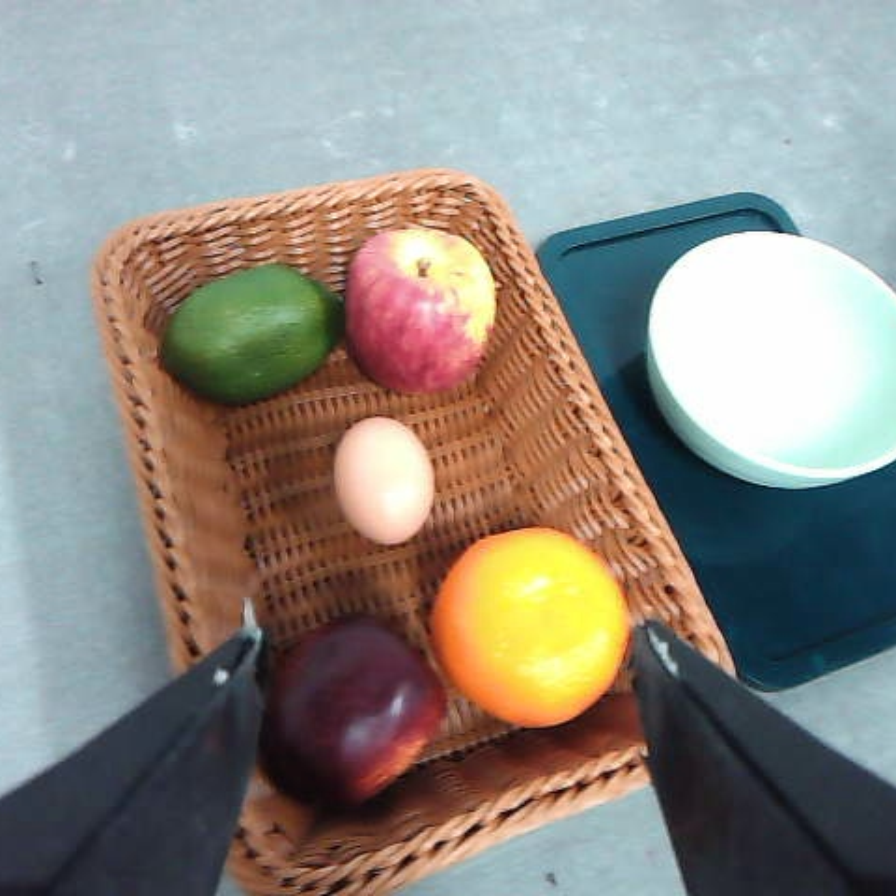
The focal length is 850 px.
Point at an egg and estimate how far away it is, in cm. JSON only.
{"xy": [383, 462], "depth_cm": 36.6}
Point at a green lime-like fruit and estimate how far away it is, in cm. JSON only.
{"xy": [254, 331], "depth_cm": 37.3}
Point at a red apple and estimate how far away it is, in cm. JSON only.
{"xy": [420, 303], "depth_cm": 36.9}
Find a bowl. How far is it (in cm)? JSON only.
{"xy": [790, 363], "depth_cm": 46.1}
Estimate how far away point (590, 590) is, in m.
0.327
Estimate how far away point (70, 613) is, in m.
0.371
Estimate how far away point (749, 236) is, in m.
0.440
